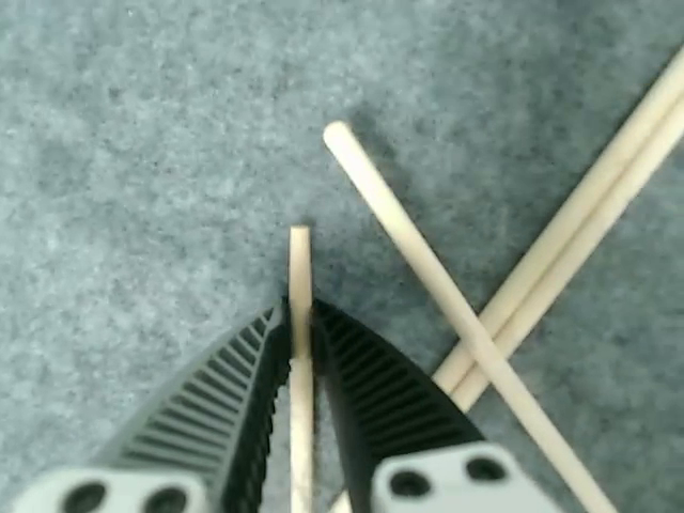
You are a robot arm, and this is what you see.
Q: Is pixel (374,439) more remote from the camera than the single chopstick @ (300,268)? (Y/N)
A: N
